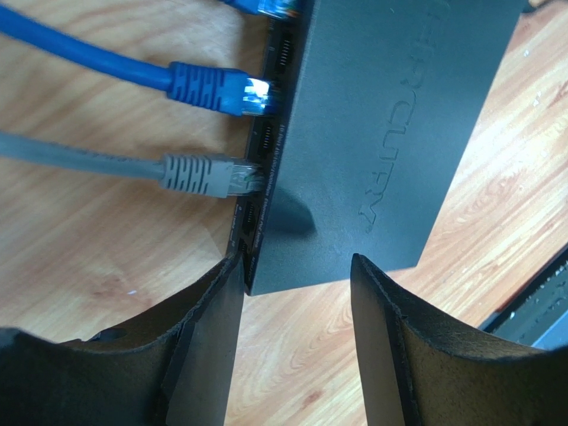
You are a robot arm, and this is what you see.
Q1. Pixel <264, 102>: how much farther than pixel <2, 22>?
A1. 2.9 centimeters

